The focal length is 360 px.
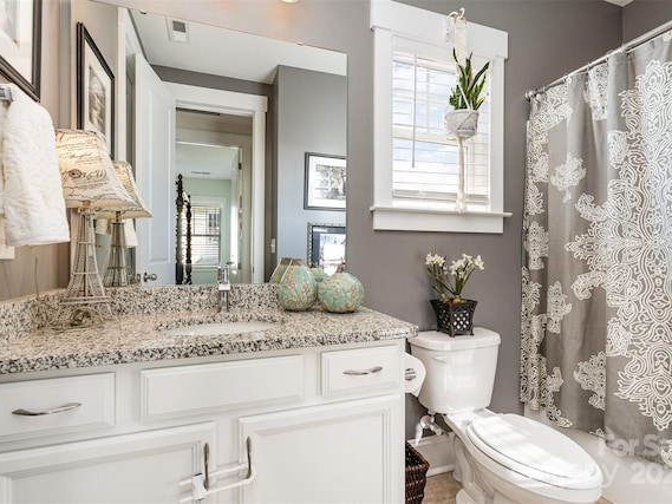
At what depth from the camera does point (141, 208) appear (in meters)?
1.35

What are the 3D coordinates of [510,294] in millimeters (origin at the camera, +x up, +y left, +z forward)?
(-237, -974, 1974)

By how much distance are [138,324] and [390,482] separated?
96cm

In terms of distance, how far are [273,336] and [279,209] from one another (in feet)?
2.34

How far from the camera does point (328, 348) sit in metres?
1.06

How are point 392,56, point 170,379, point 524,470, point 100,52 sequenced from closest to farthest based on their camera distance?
1. point 170,379
2. point 524,470
3. point 100,52
4. point 392,56

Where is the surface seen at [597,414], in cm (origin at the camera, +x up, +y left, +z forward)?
(-75, -121, 163)

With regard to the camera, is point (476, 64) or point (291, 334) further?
point (476, 64)

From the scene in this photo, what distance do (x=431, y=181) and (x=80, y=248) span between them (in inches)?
59.7

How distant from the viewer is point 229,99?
1509 mm

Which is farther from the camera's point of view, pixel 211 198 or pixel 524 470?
pixel 211 198

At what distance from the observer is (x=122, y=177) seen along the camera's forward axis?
1.30m

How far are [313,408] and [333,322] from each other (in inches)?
11.2

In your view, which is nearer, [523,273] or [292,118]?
[292,118]

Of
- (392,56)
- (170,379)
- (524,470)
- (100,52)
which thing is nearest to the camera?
(170,379)

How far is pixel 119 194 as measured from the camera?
3.42 feet

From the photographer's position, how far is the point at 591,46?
2137mm

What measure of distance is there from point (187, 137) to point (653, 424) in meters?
2.20

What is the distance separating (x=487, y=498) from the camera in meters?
1.44

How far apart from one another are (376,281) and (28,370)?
1.27 m

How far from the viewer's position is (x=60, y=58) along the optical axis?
1.28 meters

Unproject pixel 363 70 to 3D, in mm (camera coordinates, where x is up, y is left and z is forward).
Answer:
(850, -129, 1673)

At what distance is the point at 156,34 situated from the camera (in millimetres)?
1398
